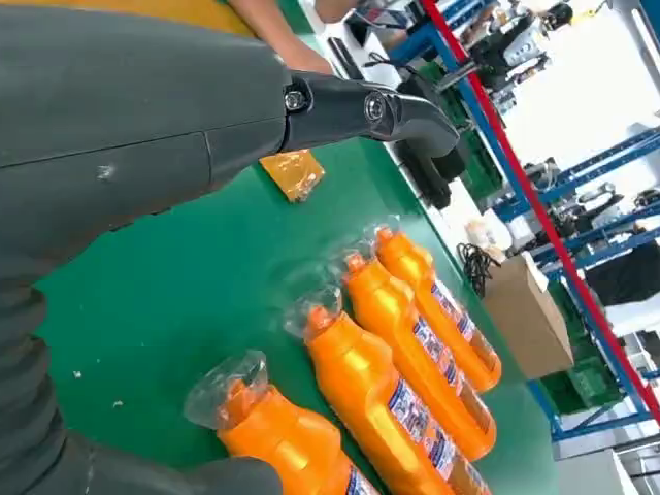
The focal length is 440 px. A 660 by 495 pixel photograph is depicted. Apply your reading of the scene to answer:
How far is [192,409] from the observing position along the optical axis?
28.8 cm

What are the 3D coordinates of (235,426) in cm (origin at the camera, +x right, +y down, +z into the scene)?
(-6.0, 11.5, 28.4)

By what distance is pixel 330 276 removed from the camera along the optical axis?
530 millimetres

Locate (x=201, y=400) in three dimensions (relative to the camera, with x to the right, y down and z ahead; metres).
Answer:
(-0.082, 0.098, 0.286)

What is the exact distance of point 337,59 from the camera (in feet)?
3.14

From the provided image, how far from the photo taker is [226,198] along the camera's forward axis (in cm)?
45.2

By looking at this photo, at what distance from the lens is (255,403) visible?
11.39 inches

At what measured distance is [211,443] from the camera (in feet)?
1.01

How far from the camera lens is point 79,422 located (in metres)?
0.25

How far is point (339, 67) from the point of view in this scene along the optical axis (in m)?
0.94

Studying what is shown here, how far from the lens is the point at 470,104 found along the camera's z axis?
2.37 m
